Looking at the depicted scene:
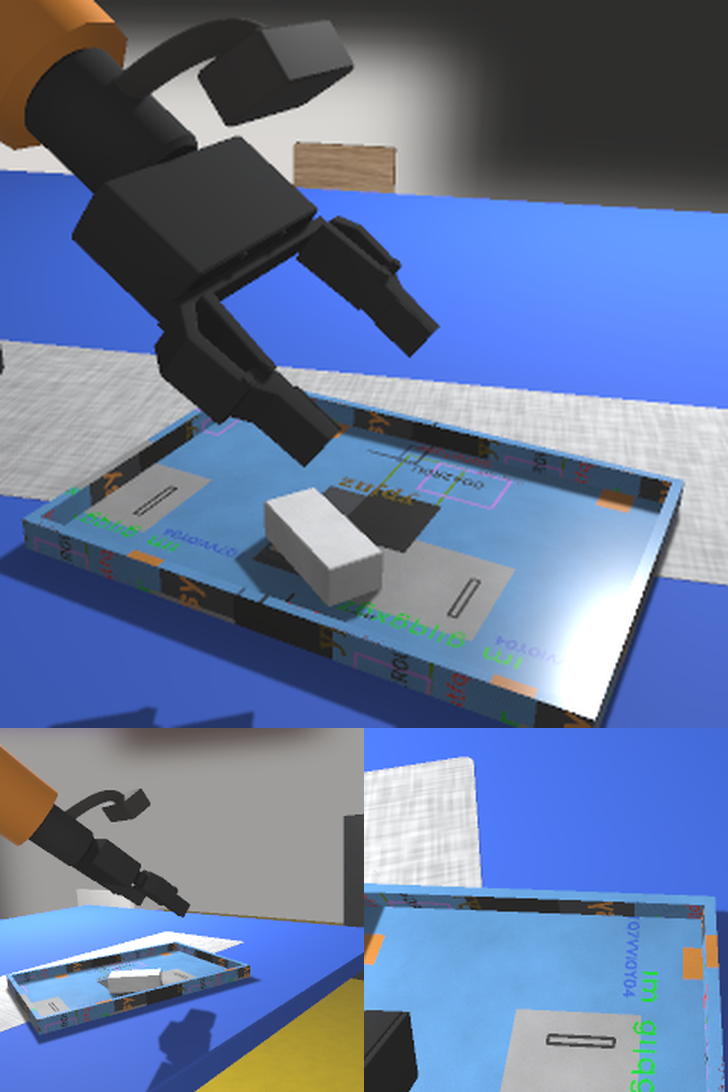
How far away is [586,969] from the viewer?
0.26 meters

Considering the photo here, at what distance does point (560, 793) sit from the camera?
1.115 ft

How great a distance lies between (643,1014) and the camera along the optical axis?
0.784 feet

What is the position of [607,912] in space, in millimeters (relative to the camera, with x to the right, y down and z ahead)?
(35, 1, 272)

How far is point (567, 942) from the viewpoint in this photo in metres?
0.27

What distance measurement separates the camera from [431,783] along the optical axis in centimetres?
36.3

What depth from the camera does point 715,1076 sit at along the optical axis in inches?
7.98

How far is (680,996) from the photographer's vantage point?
0.24 metres

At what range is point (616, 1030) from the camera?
23.7 cm

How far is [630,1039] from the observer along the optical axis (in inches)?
9.18
